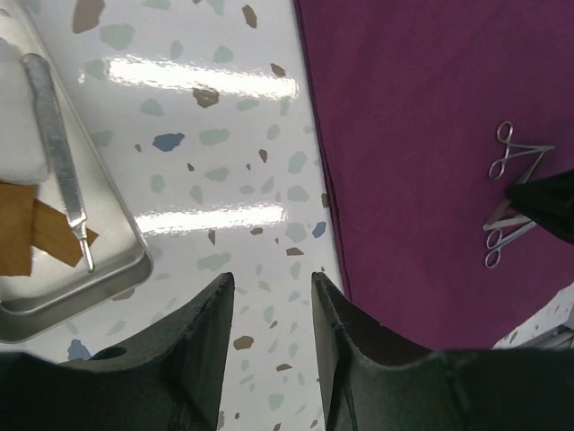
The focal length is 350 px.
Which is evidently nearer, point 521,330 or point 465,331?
point 465,331

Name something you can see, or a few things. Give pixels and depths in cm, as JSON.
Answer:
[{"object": "steel tray", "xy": [125, 269], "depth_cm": 23.1}]

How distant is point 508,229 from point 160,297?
44.3 centimetres

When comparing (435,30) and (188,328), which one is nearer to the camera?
(188,328)

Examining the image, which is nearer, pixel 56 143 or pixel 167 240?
pixel 56 143

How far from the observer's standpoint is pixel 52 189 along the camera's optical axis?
0.198 metres

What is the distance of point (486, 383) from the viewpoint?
3.2 cm

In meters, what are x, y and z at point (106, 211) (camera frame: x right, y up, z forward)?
(-0.116, 0.004, 0.216)

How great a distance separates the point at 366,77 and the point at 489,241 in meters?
0.297

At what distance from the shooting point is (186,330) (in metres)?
0.085

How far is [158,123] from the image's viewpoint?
216mm

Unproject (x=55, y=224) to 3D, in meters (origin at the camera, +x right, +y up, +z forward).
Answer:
(-0.139, -0.004, 0.202)

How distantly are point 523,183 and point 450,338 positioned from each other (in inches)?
8.88

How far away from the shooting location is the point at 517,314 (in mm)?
556

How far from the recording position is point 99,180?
20.9 centimetres

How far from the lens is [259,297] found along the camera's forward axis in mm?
295

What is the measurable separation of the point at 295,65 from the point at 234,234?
131 mm

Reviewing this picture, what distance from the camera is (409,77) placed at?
0.303m
